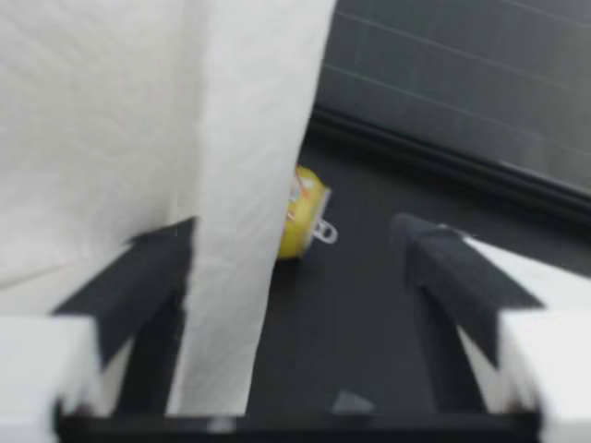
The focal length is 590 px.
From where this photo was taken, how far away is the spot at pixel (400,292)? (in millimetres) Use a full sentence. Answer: The camera is separated from the spot at pixel (400,292) by 416 mm.
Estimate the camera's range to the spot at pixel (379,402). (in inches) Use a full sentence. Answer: The distance between the lens and the spot at pixel (379,402) is 13.5 in.
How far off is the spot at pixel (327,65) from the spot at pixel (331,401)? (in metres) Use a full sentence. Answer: Measured point to point, the spot at pixel (331,401) and the spot at pixel (327,65) are 0.412 m apart.
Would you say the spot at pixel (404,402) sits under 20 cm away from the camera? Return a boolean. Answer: false
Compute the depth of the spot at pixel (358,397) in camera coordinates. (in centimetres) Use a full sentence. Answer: Along the camera's viewing axis, the spot at pixel (358,397) is 34.4 cm out.
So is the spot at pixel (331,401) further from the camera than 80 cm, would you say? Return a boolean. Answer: false
